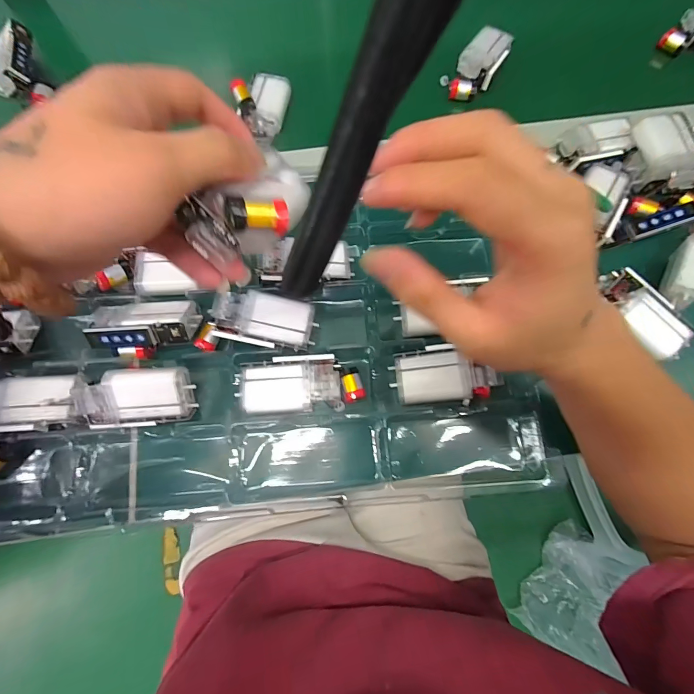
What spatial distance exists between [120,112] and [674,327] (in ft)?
1.297

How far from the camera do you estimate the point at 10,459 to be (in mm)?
277

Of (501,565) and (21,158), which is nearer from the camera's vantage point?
(21,158)

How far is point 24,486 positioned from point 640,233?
592mm

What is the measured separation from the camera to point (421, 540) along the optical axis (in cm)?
41.0

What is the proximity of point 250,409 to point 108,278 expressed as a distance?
15.9cm

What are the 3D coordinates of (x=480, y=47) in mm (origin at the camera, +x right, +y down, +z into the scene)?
(147, -330, 383)

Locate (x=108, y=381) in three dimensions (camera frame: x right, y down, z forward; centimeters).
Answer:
(-17.7, 2.6, 25.8)

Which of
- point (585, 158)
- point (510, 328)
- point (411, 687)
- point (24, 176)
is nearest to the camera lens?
point (24, 176)

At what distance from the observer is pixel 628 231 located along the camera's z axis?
32.8 centimetres

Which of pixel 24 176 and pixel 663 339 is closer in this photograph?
pixel 24 176

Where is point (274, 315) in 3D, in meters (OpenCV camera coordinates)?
(-0.060, -0.026, 0.285)

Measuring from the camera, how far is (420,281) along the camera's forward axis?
0.499 ft

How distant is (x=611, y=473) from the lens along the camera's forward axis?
237mm

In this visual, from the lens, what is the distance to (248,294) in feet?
0.930

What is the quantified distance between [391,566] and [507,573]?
2.375 ft

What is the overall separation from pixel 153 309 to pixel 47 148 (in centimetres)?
18.3

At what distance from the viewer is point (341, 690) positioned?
23.9cm

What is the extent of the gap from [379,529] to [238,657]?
0.216 m

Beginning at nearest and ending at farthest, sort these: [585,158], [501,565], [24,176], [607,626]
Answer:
[24,176] → [607,626] → [585,158] → [501,565]

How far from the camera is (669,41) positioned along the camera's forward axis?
0.418m

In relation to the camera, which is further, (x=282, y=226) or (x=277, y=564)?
(x=277, y=564)

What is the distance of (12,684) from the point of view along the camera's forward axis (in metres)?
0.969
